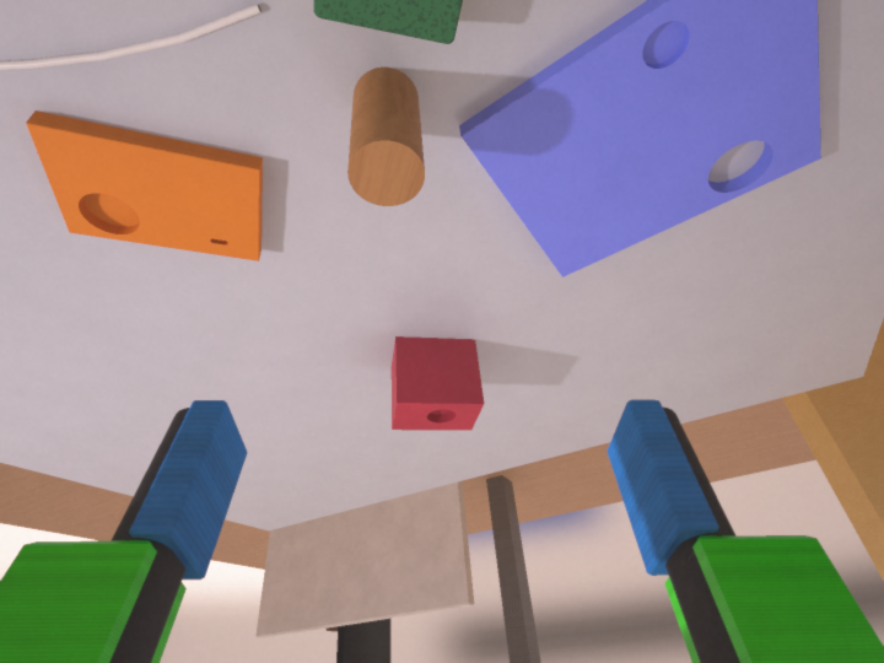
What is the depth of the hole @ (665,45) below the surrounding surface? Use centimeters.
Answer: 0.5
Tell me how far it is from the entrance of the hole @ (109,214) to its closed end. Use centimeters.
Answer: 0.9
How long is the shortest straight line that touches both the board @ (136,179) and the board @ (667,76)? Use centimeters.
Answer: 12.8
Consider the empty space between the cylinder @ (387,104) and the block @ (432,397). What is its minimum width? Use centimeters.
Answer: 22.0
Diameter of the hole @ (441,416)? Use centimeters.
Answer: 2.8
